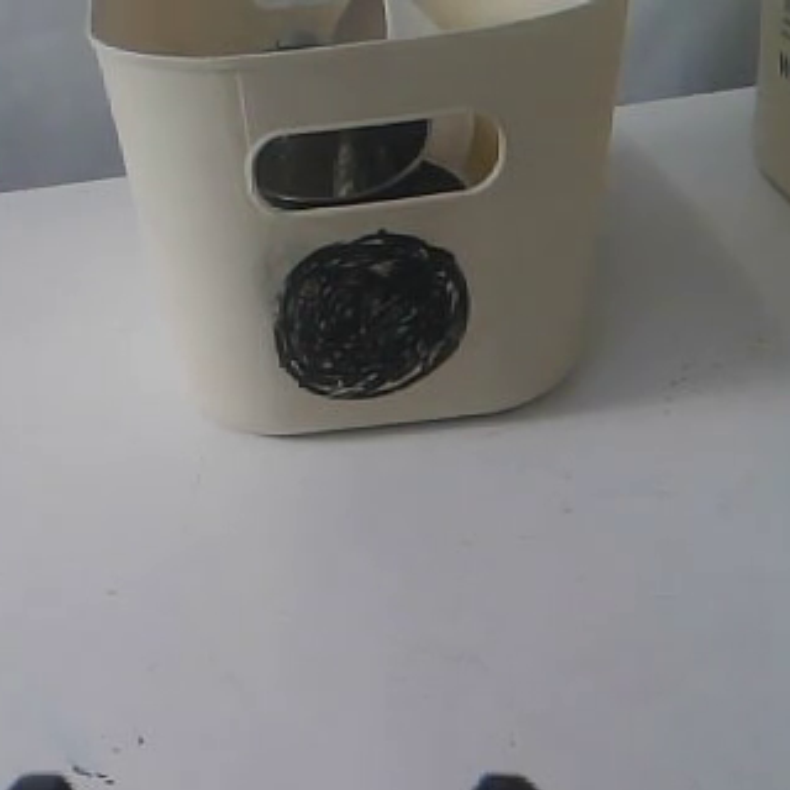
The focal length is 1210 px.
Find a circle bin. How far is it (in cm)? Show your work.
Pixel: (388, 307)
Edges: (139, 217), (598, 217)
Size in pixels = 598 − 139 = 459 px
True size ≈ 15.5 cm
Distance from the camera = focal length × true size / size in pixels = 1210 × 15.5 / 459 = 40.9 cm
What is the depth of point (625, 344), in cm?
48.4
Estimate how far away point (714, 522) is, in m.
0.389
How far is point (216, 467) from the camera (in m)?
0.446
